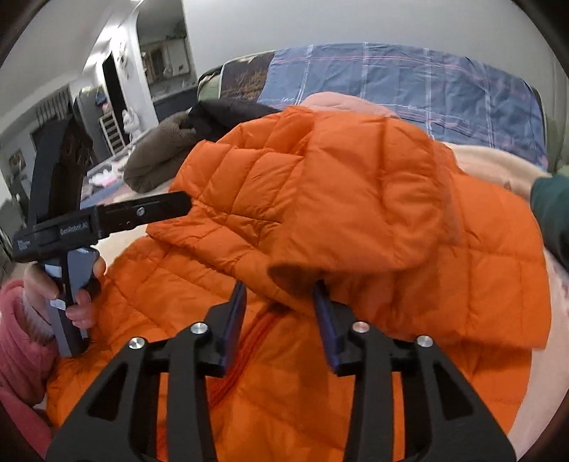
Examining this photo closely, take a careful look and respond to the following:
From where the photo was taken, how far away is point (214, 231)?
0.24 meters

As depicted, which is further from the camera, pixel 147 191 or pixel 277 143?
pixel 147 191

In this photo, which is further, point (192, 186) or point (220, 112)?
point (220, 112)

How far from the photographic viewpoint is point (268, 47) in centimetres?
105.2

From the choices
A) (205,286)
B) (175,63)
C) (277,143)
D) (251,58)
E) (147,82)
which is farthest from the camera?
(175,63)

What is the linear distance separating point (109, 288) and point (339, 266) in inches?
10.57

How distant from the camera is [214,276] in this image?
7.88 inches

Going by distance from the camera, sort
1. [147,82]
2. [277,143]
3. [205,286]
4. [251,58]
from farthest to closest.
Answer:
[147,82] > [251,58] > [277,143] > [205,286]

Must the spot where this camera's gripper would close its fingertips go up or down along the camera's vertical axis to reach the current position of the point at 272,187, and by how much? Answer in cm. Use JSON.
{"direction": "up", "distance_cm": 8.3}

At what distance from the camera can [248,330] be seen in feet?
0.47

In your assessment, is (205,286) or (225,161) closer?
(205,286)

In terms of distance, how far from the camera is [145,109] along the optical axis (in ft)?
7.53

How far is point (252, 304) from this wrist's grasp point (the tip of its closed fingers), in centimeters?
4.6

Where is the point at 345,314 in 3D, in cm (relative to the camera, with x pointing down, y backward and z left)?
(3.6, -8.6, -2.7)

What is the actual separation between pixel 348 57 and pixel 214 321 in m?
1.22

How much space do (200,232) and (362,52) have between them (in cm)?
115.1

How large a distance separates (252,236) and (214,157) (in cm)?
13.8

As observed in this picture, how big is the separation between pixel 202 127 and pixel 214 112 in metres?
0.04

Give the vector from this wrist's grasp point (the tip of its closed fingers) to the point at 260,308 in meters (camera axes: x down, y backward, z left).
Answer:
(0.022, -0.029, 0.017)

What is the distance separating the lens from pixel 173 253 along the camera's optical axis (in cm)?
23.6

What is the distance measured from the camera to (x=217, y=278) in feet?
0.65

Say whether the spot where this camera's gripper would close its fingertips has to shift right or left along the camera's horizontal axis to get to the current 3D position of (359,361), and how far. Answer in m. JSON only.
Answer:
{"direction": "right", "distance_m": 0.025}

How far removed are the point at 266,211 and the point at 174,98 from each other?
11.319 ft

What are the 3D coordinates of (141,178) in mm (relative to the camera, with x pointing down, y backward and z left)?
(-138, -478, 370)

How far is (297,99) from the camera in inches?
38.31

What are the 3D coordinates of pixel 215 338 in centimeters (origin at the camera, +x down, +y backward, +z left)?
(4.0, -7.3, 2.5)

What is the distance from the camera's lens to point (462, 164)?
15.57 inches
